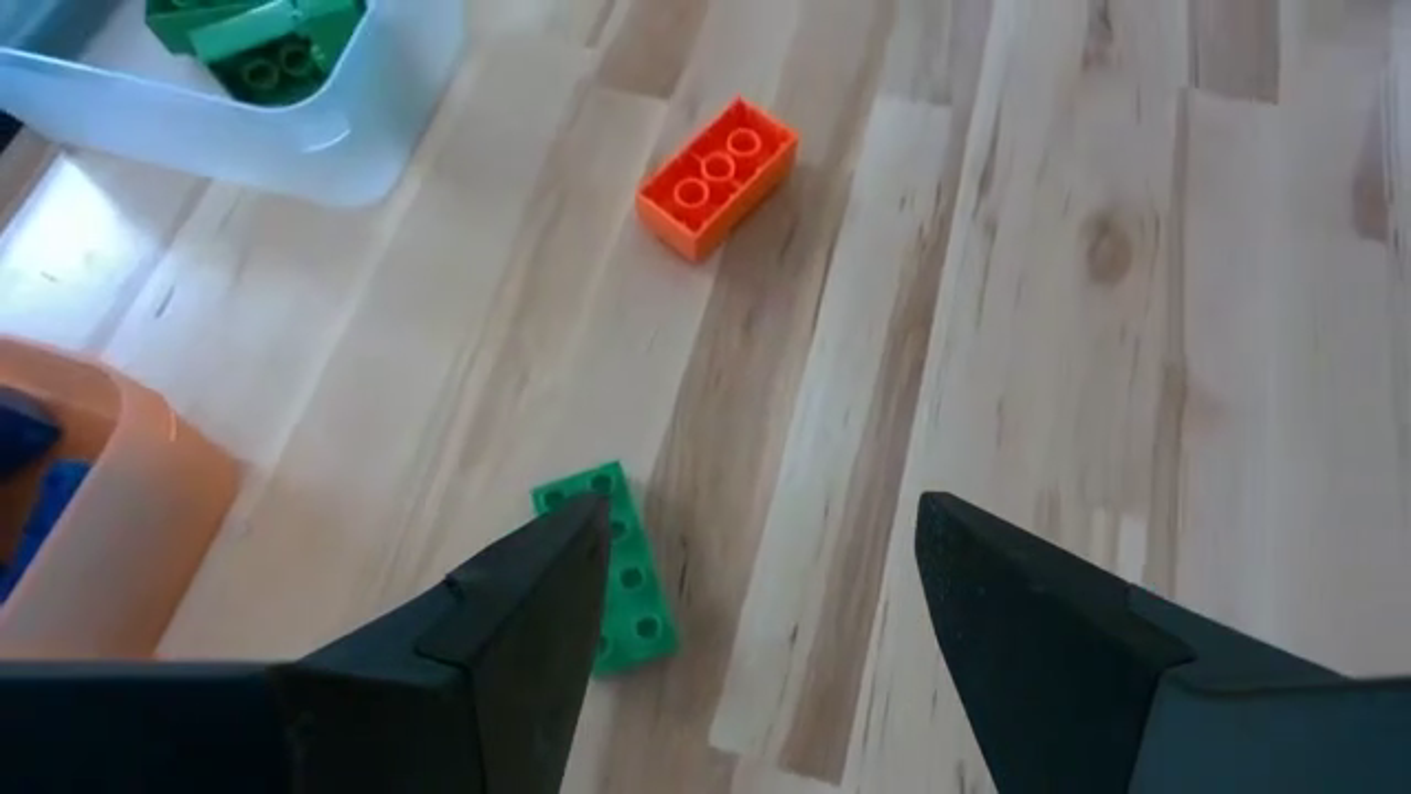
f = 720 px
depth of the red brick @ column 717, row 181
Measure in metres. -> I'd say 0.277 metres.
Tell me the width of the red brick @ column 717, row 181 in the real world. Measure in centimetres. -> It measures about 3.7 centimetres.
